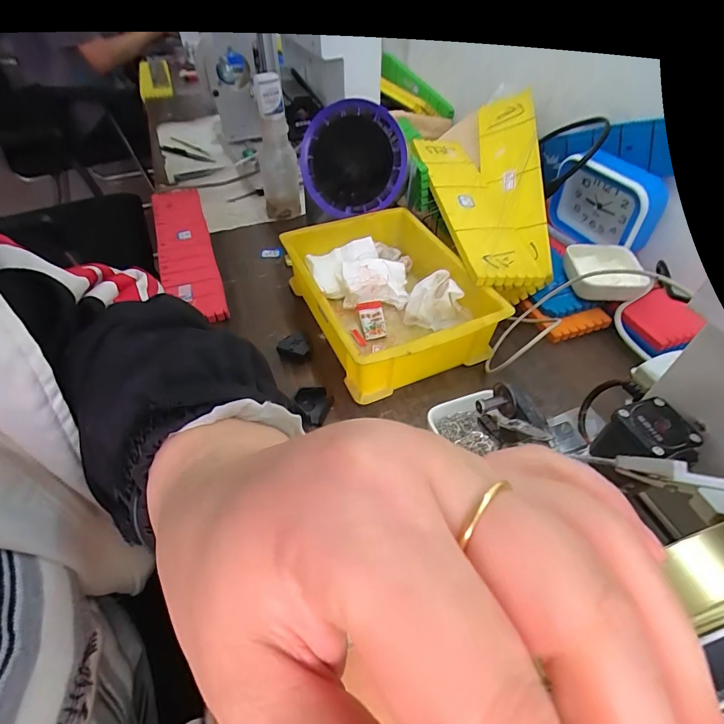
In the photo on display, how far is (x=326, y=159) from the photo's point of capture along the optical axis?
0.630 metres

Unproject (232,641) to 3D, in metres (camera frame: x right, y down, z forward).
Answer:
(-0.027, 0.057, 0.084)

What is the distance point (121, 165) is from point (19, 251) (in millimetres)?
1630

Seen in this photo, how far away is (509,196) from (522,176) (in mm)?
36

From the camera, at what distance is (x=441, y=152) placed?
2.112 feet

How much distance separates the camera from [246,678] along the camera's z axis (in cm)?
8.3

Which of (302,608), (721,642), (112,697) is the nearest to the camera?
(302,608)

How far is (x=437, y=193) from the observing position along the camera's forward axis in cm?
55.8

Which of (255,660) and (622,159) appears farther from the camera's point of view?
(622,159)

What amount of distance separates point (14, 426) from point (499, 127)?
2.339 feet

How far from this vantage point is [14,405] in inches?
6.92

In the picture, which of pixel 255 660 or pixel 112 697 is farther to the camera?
pixel 112 697

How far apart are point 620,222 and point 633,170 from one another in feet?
0.202

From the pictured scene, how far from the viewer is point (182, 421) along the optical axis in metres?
0.150

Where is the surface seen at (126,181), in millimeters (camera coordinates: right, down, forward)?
(-1235, -944, 2138)

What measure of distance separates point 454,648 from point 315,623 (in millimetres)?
33

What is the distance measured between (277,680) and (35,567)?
0.176 meters

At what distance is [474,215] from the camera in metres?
0.529

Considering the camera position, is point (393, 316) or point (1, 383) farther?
point (393, 316)

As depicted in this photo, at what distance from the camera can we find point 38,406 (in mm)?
185

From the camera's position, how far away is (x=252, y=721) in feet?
0.263

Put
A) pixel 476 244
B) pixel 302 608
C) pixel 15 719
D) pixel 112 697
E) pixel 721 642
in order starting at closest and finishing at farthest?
1. pixel 302 608
2. pixel 721 642
3. pixel 15 719
4. pixel 112 697
5. pixel 476 244

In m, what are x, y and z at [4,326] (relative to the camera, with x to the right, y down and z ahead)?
(-0.152, -0.015, 0.173)
